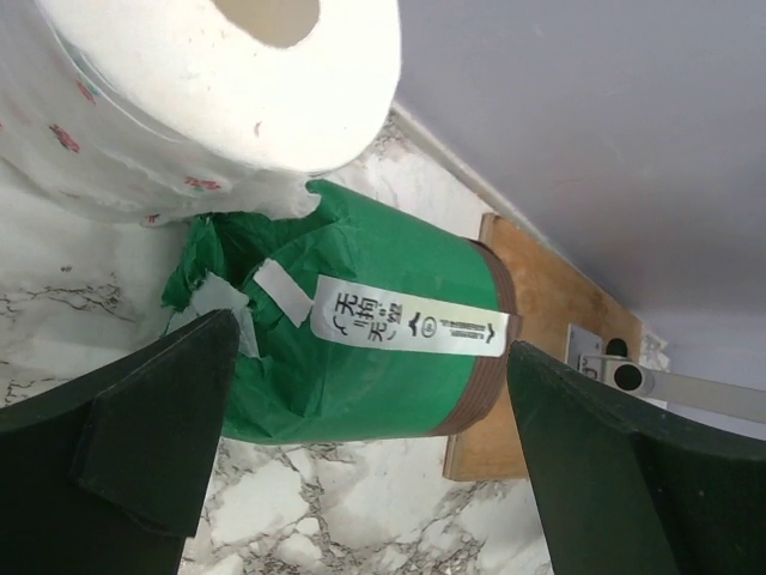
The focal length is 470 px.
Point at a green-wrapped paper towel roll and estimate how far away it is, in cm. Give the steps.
Location: (387, 324)
Endpoints: (334, 185), (348, 440)
Span in pixels = sqrt((348 - 334)^2 + (440 - 185)^2) = 255 px
Physical span: about 9.2 cm
Depth = focal length * physical span / span in pixels = 470 * 9.2 / 255 = 17.0 cm
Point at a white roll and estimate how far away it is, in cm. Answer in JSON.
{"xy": [150, 110], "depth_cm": 10.0}
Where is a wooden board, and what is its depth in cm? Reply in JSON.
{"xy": [557, 296], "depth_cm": 48.4}
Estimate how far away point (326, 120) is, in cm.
13.3
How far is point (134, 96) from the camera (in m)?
0.098
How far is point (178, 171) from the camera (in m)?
0.121
